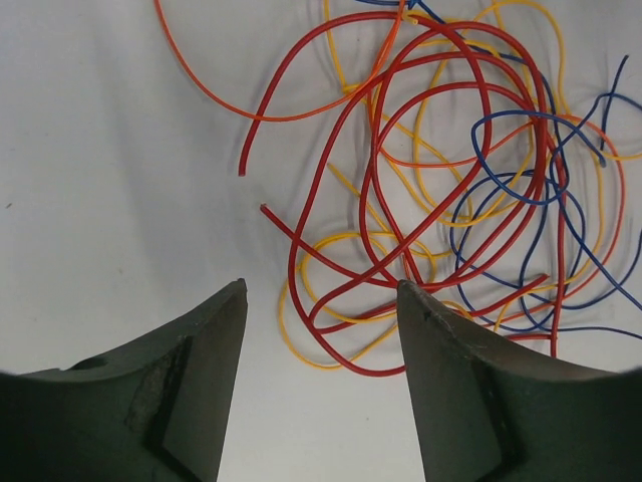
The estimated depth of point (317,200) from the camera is eight inches.
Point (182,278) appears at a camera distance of eight inches.
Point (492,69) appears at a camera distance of eight inches.
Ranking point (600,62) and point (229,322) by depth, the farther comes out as point (600,62).
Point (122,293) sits eight inches from the camera.
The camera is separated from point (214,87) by seven inches.
